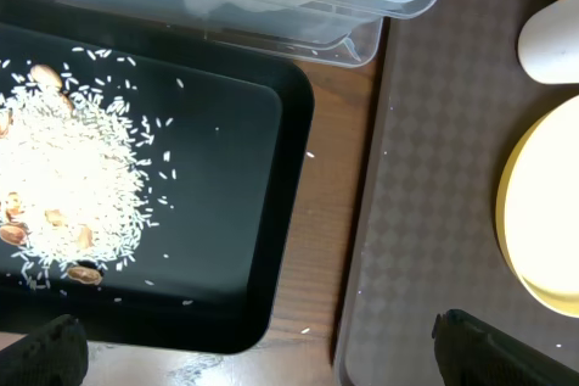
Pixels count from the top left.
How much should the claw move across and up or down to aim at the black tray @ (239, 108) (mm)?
Before approaching the black tray @ (239, 108), the arm must first move 13 mm to the left and 5 mm up.

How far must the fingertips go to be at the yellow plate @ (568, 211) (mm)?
Straight-line range from the fingertips to the yellow plate @ (568, 211): 352 mm.

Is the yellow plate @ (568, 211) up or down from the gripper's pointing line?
To aim directly at the yellow plate @ (568, 211), the end effector must shift, in its own frame, down.

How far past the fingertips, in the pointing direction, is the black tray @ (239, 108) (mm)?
Projected onto the approach axis, the distance from the fingertips to the black tray @ (239, 108) comes to 201 mm.

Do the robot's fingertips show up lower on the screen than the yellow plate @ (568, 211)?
Yes.

